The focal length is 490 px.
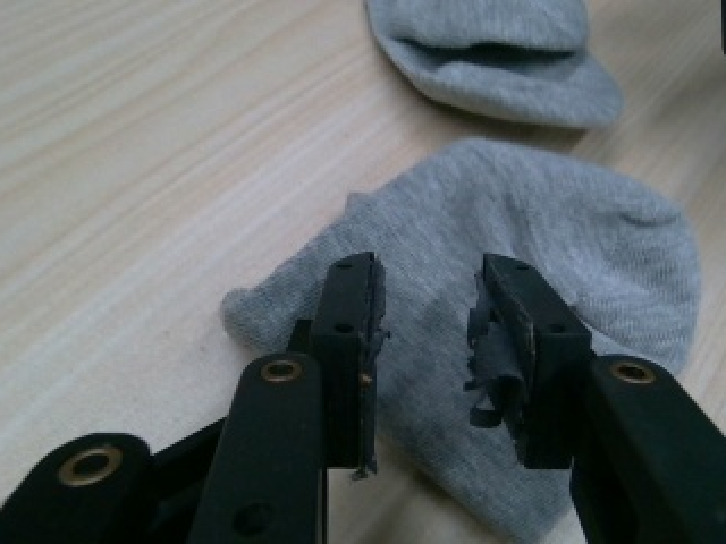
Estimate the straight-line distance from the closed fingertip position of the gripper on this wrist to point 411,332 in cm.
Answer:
1.8

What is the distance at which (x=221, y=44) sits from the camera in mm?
171

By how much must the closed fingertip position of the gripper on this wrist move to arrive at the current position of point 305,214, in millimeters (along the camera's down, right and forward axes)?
(-22, -32, 25)

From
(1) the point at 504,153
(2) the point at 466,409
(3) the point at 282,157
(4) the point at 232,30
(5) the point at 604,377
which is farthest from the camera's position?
(4) the point at 232,30

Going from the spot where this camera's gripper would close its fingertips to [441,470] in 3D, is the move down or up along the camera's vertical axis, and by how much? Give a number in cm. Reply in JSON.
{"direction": "down", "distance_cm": 2.9}

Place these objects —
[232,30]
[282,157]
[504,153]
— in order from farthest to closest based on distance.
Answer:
[232,30], [282,157], [504,153]

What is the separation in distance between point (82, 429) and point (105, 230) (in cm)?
5.2

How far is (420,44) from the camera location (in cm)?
16.0

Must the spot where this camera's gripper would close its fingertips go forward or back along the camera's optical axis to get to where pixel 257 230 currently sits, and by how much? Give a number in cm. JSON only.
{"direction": "forward", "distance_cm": 2.2}

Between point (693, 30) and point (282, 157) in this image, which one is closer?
point (282, 157)

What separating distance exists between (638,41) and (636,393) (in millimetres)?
182

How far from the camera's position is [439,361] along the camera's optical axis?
0.09 meters

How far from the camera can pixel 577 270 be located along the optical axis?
0.10m

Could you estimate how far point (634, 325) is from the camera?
0.09 m

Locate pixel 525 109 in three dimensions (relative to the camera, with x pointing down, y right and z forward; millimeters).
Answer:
(-47, 47, 139)

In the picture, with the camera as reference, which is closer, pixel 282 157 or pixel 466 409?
pixel 466 409

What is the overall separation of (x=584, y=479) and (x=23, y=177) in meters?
0.15

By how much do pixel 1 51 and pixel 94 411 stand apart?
0.427ft

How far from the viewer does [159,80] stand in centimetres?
16.0

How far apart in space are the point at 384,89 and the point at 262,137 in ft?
0.15

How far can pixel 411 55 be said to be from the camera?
160mm

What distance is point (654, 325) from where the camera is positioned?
92 mm

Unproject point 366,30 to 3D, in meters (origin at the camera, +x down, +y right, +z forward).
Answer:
(-0.088, 0.001, 0.179)

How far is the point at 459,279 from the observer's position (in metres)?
0.10

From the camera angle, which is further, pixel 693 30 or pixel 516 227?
pixel 693 30

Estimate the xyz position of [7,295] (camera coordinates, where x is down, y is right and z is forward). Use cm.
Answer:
(0.6, -8.5, 12.1)
